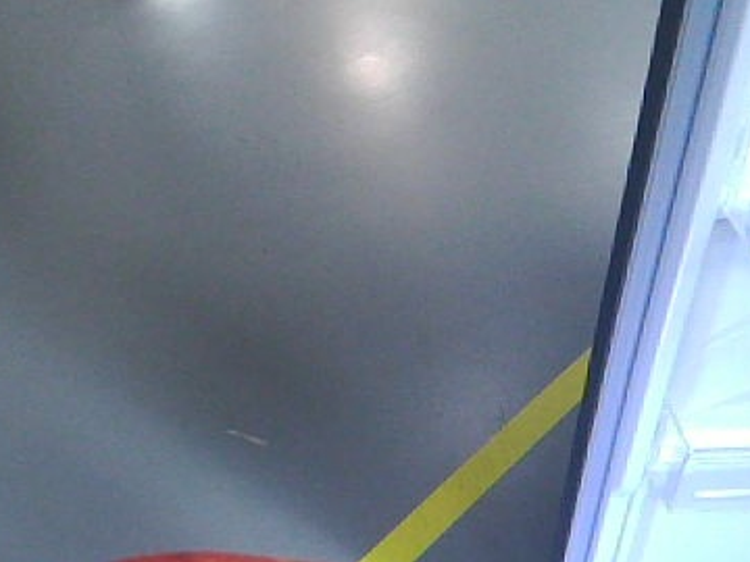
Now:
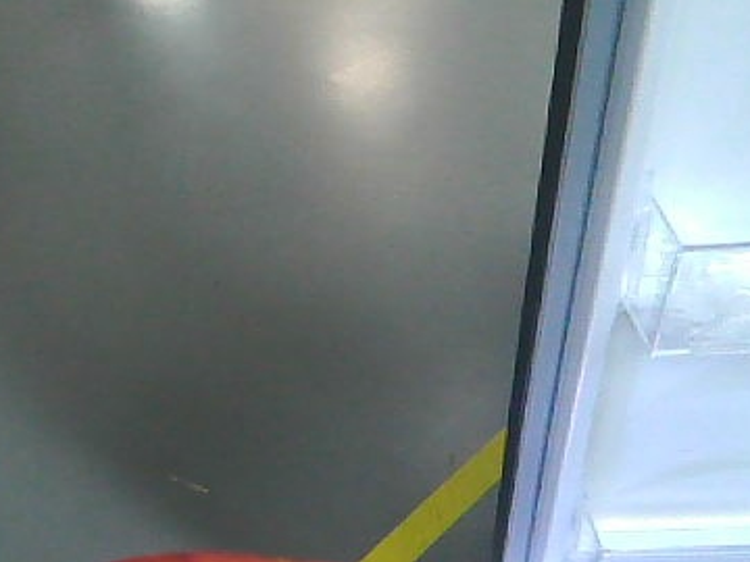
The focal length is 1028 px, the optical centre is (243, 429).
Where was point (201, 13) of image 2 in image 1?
[223, 3]
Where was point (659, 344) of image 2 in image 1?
out of view
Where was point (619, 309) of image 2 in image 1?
[718, 217]
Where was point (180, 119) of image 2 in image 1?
[215, 99]
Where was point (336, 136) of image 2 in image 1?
[369, 113]
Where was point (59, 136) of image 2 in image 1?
[98, 116]
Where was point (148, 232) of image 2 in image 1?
[192, 205]
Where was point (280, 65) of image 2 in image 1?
[310, 47]
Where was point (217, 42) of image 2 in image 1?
[247, 26]
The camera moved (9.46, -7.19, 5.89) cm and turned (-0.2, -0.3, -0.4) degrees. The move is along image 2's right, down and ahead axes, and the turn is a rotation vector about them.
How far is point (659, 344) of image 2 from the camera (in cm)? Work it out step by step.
Same point in image 1: out of view, so can't triangulate
Depth by eye ≈ 61.7 cm
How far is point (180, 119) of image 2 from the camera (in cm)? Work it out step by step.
Same point in image 1: (215, 99)
Lens distortion: small
With the camera's turn undone = (215, 99) rotated by (0.2, 0.3, 0.4) degrees = (223, 95)
Shift in x = 223 - 180 = 43 px
Pixels from centre = 223 - 243 = -20 px
Depth = (focal length · move right - pixels from centre · move ahead) / shift = (1028 · 9.46 - (-20) · 5.89) / 43 = (9724.88 - (-117.8)) / 43 = 9842.68 / 43 = 228.9 cm
